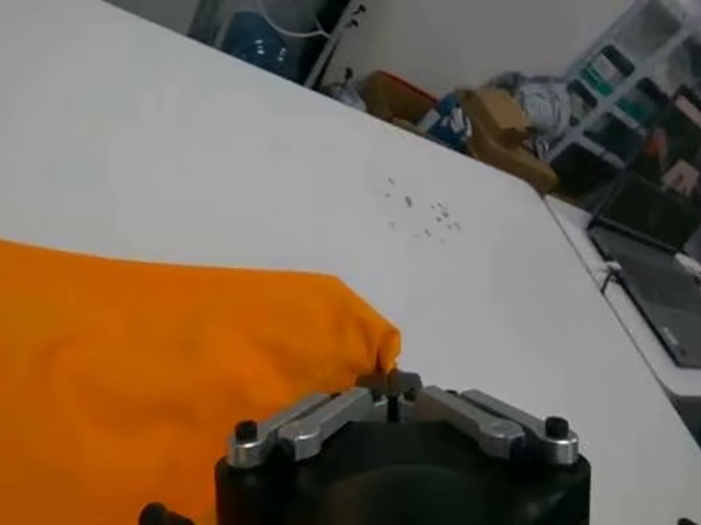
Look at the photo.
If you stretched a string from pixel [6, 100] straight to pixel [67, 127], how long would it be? 36 millimetres
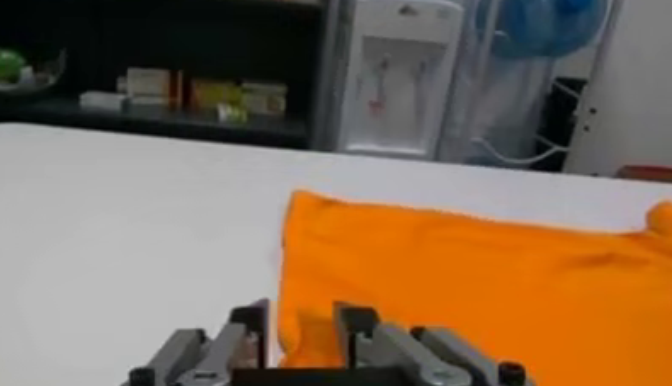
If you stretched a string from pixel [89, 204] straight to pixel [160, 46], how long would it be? 1496 millimetres
